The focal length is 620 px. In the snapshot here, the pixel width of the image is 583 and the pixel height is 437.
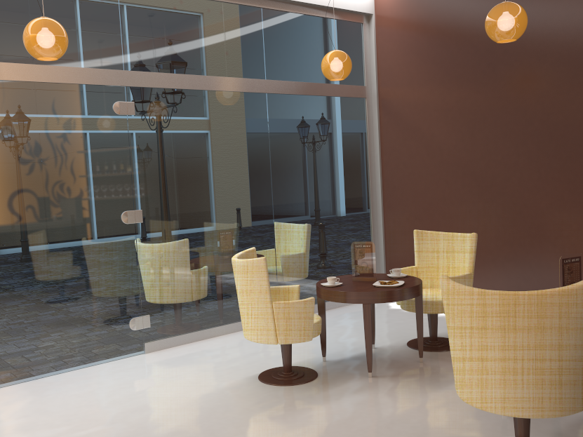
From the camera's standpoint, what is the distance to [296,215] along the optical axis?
7004mm

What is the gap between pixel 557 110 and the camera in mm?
5953

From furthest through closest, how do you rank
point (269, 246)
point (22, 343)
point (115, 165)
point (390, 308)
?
1. point (390, 308)
2. point (269, 246)
3. point (115, 165)
4. point (22, 343)

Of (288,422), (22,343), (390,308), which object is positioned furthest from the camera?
(390,308)

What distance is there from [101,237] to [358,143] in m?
3.46

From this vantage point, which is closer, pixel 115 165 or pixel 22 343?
pixel 22 343

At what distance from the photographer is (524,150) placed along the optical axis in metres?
6.27

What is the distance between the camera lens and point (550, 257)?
20.1 feet

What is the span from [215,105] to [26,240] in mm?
2290

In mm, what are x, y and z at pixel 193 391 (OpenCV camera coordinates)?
(-751, 1319, 4719)

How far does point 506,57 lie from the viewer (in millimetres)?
6344

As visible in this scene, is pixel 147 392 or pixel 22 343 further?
pixel 22 343

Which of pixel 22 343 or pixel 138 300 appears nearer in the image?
pixel 22 343

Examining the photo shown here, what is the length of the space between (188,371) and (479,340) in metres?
2.85

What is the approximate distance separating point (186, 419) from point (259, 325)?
0.87 metres

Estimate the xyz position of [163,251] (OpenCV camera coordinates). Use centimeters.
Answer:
(-123, 32, 593)

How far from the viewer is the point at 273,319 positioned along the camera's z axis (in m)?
4.59

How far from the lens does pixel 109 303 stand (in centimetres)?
559

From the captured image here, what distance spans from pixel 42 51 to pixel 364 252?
9.50 ft

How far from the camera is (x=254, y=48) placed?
21.6 feet

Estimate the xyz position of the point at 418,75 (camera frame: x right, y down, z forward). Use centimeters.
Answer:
(146, -164, 722)

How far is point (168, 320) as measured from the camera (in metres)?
5.98

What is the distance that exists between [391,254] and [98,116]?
13.0 feet
